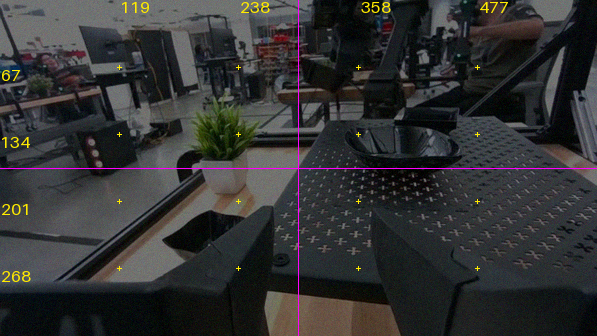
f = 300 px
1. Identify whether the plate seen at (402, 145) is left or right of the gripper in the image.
right
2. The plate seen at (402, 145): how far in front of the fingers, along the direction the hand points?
about 222 millimeters
